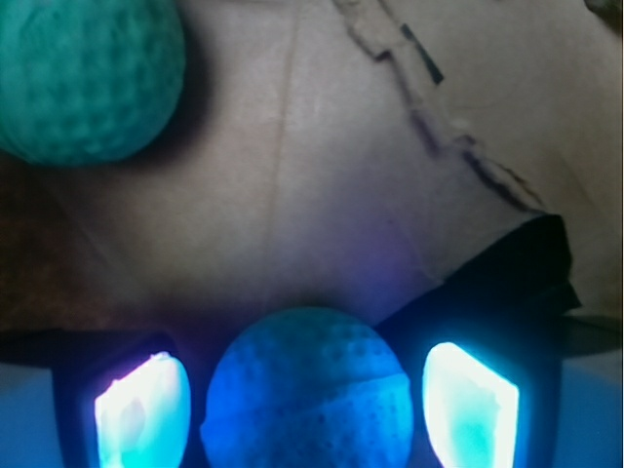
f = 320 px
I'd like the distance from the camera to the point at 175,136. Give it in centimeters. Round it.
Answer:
~8 cm
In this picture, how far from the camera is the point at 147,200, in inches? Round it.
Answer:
~3 in
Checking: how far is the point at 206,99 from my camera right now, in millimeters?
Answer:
~74 mm
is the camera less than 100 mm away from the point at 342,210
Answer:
Yes
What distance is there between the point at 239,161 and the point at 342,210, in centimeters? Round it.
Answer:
~3 cm
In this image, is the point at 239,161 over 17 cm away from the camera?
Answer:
No
